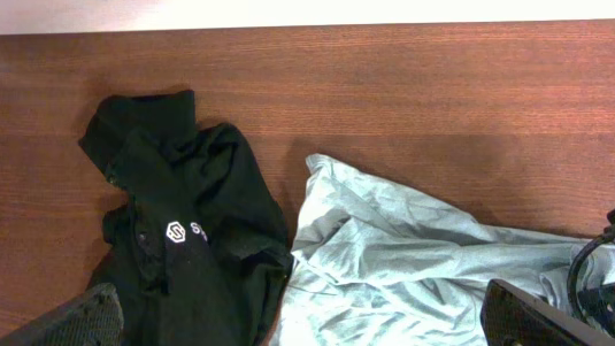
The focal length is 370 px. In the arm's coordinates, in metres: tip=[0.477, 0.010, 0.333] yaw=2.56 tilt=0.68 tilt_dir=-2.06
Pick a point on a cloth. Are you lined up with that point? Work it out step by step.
Cloth: pixel (194, 266)
Spot straight below the gripper: (324, 266)
Gap right in the picture ~ -0.130 m
Gap up in the picture ~ -0.002 m
Picture right, in the arm's axes = (cos(yaw), sin(yaw)) = (cos(2.56), sin(2.56)) = (-0.836, 0.549)
Picture up, in the arm's axes = (-sin(yaw), cos(yaw)) = (-0.549, -0.836)
Move = gap right * picture right + gap up * picture up = -0.130 * (-0.836, 0.549) + (-0.002) * (-0.549, -0.836) = (0.110, -0.070) m
Goal = tip + move = (0.477, 0.010) + (0.110, -0.070) = (0.587, -0.060) m
Distance to move = sqrt(0.110**2 + (-0.070)**2) = 0.130 m
Lined up (within 0.02 m)? 0.130 >= 0.02, so no
